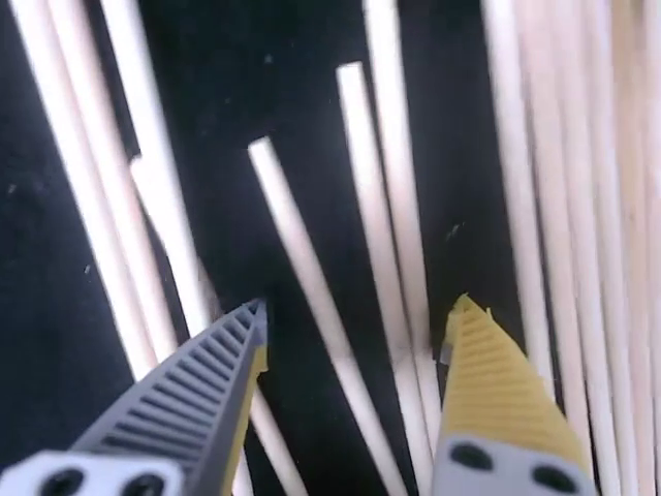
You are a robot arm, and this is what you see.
From the lens, the spot at 515,213 is about 12.6 centimetres away.
The estimated depth of the spot at 323,21 from the camera is 10.5 centimetres.
Comparing the spot at 578,248 and the spot at 533,377, the smaller distance from the camera belongs to the spot at 533,377.
The z-distance from the camera to the spot at 612,166 is 12.3 centimetres.
The 3D distance between the spot at 578,248 and the spot at 533,377 comes to 5.4 centimetres.
Looking through the camera, the spot at 597,82 is about 11.4 centimetres away.
Relative to the camera, the spot at 413,343 sits at a depth of 13.9 centimetres.
